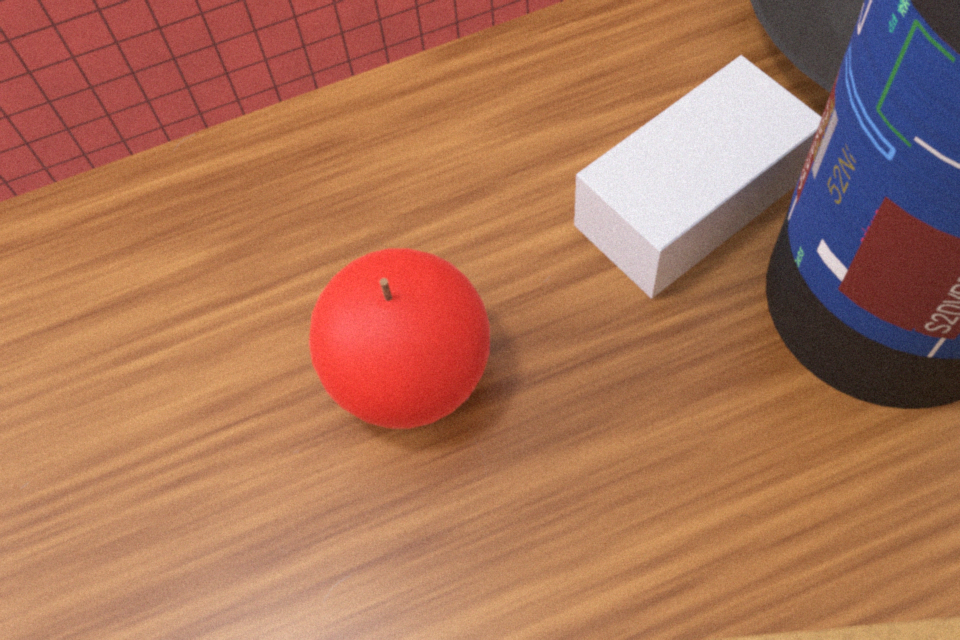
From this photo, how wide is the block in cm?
About 5.1 cm, judging by the image.
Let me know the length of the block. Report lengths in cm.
Best guess, 8.8 cm.
